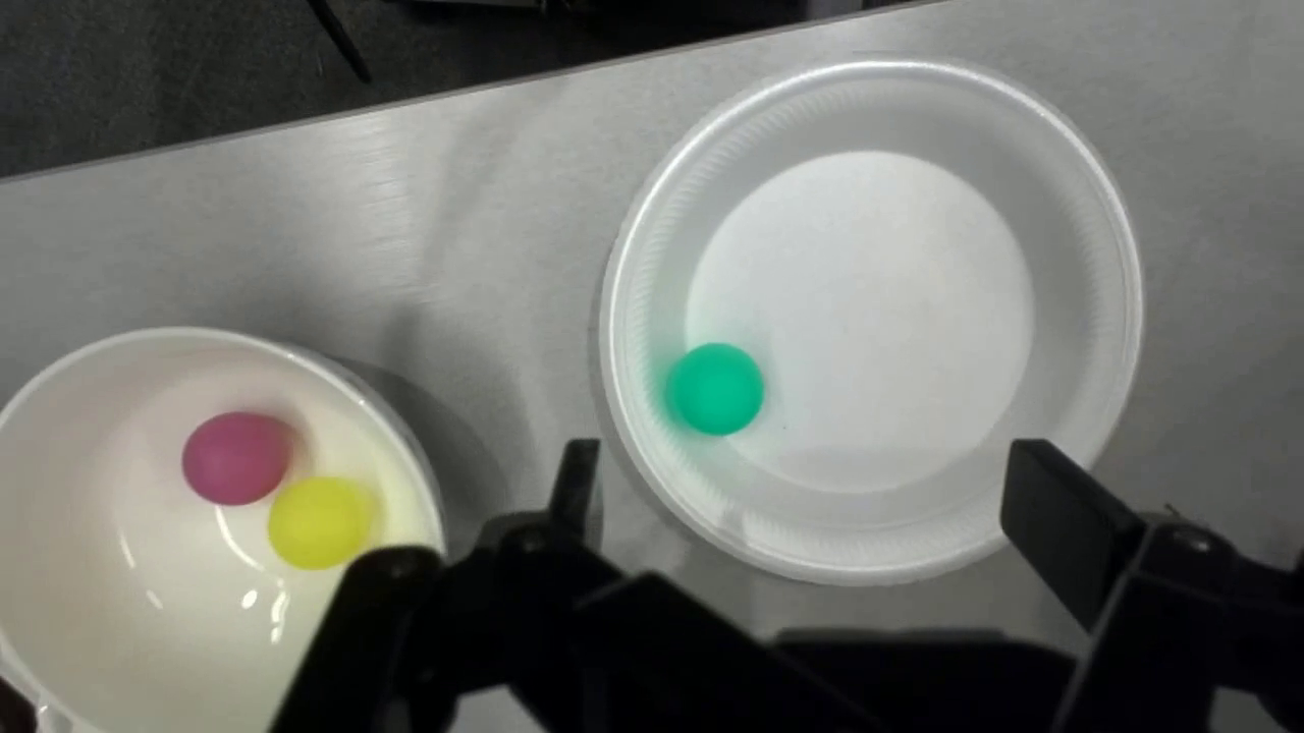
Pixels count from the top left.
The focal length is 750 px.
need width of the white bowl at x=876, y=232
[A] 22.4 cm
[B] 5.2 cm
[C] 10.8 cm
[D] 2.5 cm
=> [A]
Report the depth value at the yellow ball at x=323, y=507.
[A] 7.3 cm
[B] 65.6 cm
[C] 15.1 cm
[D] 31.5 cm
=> [D]
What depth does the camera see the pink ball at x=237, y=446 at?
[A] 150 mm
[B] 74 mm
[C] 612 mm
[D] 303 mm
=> [D]
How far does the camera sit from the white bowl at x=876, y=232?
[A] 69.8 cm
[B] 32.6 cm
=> [B]
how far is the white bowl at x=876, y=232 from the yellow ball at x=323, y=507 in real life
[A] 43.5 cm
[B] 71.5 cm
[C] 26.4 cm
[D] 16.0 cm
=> [C]
